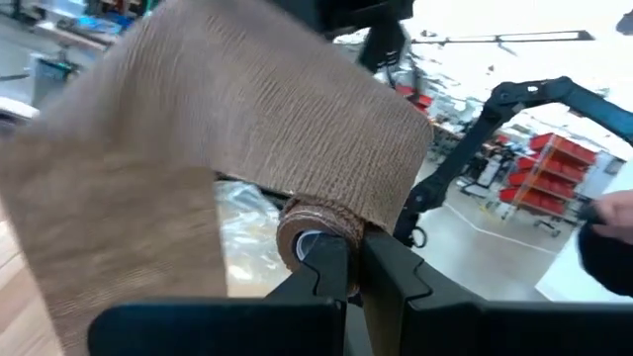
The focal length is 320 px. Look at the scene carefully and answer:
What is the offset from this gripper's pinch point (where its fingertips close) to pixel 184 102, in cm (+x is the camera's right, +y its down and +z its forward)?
(-5.7, -4.7, 0.3)

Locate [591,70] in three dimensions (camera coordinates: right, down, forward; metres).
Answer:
(3.021, -1.213, 3.501)

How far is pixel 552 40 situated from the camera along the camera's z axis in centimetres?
365.3

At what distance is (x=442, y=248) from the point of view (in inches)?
117.05

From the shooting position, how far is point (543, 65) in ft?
12.213

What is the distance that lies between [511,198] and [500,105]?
4.319 m

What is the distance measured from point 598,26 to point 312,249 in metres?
4.821

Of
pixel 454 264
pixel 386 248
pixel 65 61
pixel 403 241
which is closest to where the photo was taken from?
pixel 386 248

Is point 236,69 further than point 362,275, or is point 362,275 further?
point 236,69

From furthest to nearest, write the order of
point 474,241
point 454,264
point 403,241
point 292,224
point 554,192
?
1. point 554,192
2. point 474,241
3. point 454,264
4. point 403,241
5. point 292,224

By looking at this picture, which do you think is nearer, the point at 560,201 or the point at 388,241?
the point at 388,241

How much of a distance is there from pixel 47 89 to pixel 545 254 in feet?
16.606

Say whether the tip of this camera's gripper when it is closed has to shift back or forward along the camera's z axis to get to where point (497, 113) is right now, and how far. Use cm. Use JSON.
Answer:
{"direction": "forward", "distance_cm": 49.0}

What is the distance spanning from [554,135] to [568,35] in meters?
1.159

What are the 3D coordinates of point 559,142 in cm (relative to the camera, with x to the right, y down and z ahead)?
(299.8, -46.8, 394.8)

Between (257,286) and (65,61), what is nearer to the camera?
(257,286)

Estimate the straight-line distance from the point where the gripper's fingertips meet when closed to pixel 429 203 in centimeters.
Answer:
65.4

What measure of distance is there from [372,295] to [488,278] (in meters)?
3.151

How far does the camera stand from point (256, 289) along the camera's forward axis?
432 millimetres

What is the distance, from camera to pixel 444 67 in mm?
4296

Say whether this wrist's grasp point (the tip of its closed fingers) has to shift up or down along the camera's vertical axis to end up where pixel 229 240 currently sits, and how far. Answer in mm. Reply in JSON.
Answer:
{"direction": "down", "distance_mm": 77}

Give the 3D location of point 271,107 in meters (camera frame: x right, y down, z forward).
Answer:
(-0.016, -0.025, 0.110)

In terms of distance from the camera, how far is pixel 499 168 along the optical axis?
4401 mm

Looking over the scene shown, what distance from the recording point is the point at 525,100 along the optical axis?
1.890ft

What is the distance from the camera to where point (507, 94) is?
58.7 centimetres

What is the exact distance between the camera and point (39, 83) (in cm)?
204.7

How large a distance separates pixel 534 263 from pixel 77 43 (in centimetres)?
444.5
